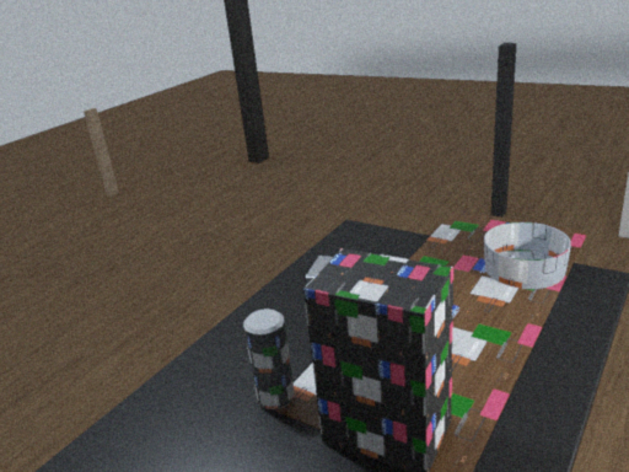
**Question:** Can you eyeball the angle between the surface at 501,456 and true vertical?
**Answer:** 90 degrees.

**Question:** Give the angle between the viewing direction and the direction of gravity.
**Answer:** 63 degrees.

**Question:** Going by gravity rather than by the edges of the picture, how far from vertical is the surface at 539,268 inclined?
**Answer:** 3 degrees.

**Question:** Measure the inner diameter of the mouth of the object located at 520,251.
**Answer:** 5.5 inches.

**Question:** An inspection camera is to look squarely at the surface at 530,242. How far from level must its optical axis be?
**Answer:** 5 degrees.

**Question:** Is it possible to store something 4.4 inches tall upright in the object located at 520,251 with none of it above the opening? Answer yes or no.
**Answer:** No.

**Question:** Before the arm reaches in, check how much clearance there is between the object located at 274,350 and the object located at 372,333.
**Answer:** 2.8 inches.

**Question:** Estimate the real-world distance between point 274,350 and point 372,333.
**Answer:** 7.2 inches.

